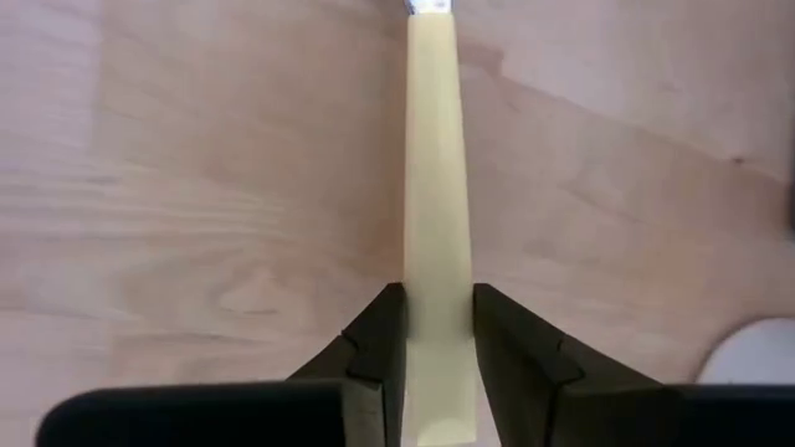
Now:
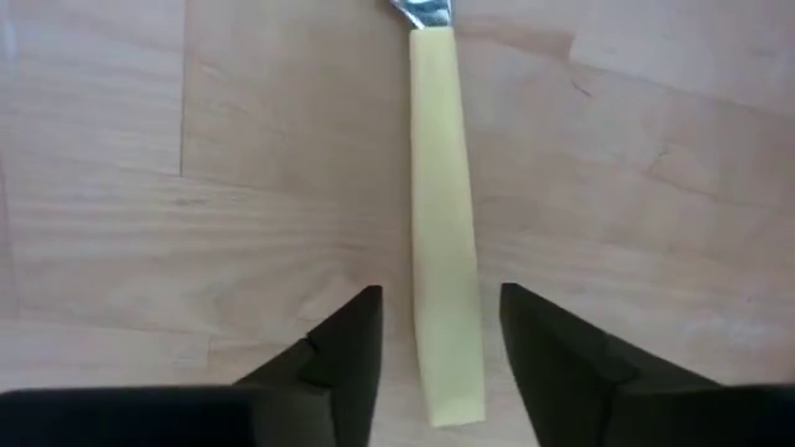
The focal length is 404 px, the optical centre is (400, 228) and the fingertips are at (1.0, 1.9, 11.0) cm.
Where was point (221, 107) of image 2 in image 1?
[139, 82]
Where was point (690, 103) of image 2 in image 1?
[607, 128]
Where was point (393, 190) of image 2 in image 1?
[320, 186]
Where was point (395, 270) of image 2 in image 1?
[325, 267]
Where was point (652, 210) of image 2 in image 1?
[570, 224]
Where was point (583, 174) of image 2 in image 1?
[510, 187]
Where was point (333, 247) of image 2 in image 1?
[255, 239]
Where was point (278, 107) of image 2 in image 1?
[201, 89]
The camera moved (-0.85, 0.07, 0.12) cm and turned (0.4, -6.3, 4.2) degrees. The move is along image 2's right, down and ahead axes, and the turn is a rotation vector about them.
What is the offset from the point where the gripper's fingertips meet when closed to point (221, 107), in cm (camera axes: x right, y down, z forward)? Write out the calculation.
Same point in image 1: (139, 82)
Lens distortion: small
Without the rotation = (139, 82) rotated by (-0.4, 6.3, -4.2) degrees = (189, 111)
Parallax in x = 189 - 221 = -32 px
Pixels from centre = 189 - 400 = -211 px
Depth = (focal length * move right - pixels from centre * move ahead) / parallax = (404 * (-0.85) - (-211) * 0.12) / (-32) = (-343.4 - (-25.32)) / (-32) = -318.08 / (-32) = 9.9 cm
Right of the camera = (x - centre x) * depth / focal length = (221 - 400) * 9.9 / 404 = -4.4 cm
Down from the camera = (y - centre y) * depth / focal length = (107 - 228) * 9.9 / 404 = -3.0 cm
From the fingertips = (right, down, depth) - fingertips = (-4.4, -3.0, 9.9) - (1.0, 1.9, 11.0) = (-5.4, -4.9, -1.1) cm
If I closed now, would that point be between the fingertips? no
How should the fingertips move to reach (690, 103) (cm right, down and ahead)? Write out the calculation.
Same point in image 1: (607, 128)
Lens distortion: small
Without the rotation = (607, 128) rotated by (-0.4, 6.3, -4.2) degrees = (658, 107)
Parallax in x = 658 - 690 = -32 px
Pixels from centre = 658 - 400 = 258 px
Depth = (focal length * move right - pixels from centre * move ahead) / parallax = (404 * (-0.85) - 258 * 0.12) / (-32) = (-343.4 - 30.96) / (-32) = -374.36 / (-32) = 11.7 cm
Right of the camera = (x - centre x) * depth / focal length = (690 - 400) * 11.7 / 404 = 8.4 cm
Down from the camera = (y - centre y) * depth / focal length = (103 - 228) * 11.7 / 404 = -3.6 cm
From the fingertips = (right, down, depth) - fingertips = (8.4, -3.6, 11.7) - (1.0, 1.9, 11.0) = (7.4, -5.5, 0.7) cm
If I closed now, would that point be between the fingertips? no
